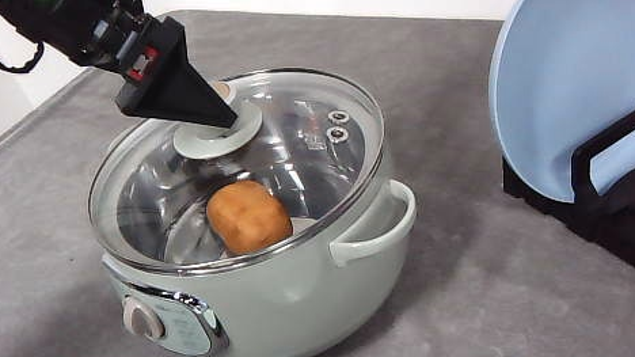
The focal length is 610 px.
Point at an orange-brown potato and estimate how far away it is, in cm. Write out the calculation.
Location: (243, 213)
Endpoints: (216, 232), (278, 201)
Span in the image = √((278 − 216)² + (232 − 201)²) = 69 px
Actual span ≈ 6.0 cm
Depth = focal length × actual span / span in the image = 610 × 6.0 / 69 = 53.0 cm
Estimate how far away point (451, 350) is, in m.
0.47
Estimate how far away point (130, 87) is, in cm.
40.7
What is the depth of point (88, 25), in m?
0.38
